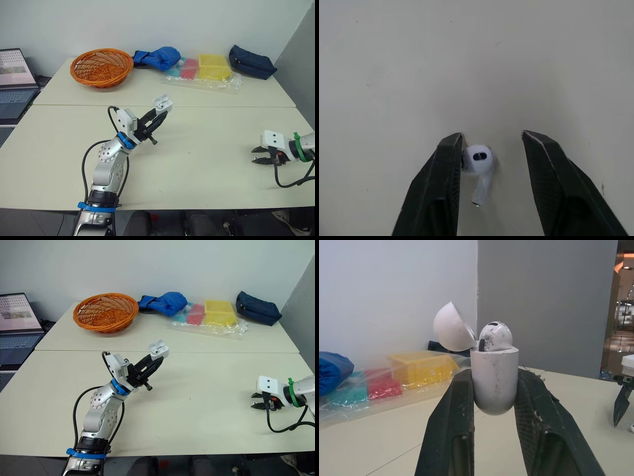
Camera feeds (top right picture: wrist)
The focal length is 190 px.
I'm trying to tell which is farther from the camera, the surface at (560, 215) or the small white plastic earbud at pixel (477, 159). small white plastic earbud at pixel (477, 159)
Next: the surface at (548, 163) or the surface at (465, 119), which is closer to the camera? surface at (548, 163)
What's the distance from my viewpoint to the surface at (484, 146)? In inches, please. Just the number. 3.8
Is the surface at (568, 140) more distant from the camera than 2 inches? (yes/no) yes
